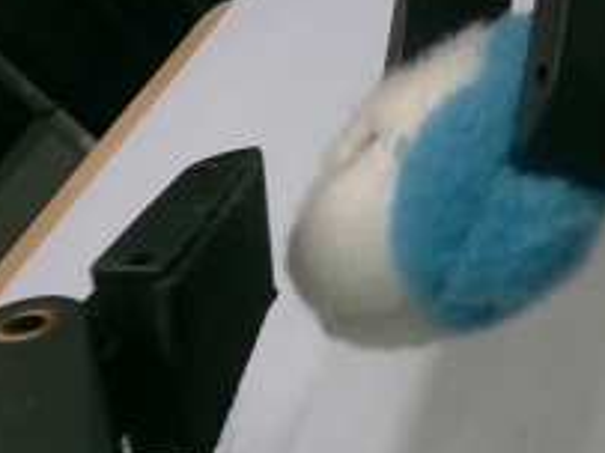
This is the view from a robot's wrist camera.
farther of the spot at pixel [260, 293] and the spot at pixel [341, 75]: The spot at pixel [341, 75].
farther of the spot at pixel [34, 394] and the spot at pixel [466, 40]: The spot at pixel [466, 40].
farther of the spot at pixel [305, 335] and the plush toy located at [445, 230]: The spot at pixel [305, 335].
the spot at pixel [534, 222] range from camera: 74 mm.
camera depth of the spot at pixel [433, 290]: 77 mm.
